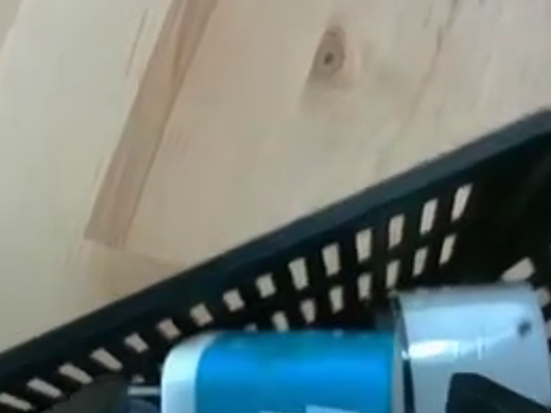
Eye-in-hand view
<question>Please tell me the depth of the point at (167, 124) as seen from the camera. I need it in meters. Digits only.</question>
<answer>0.187</answer>
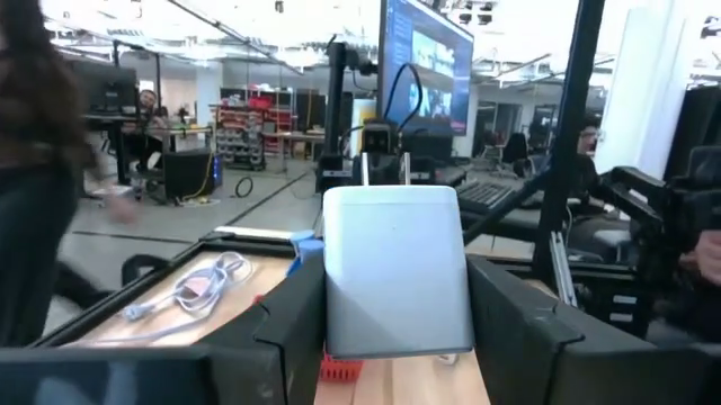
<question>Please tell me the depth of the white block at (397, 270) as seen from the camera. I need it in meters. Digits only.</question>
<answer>0.090</answer>
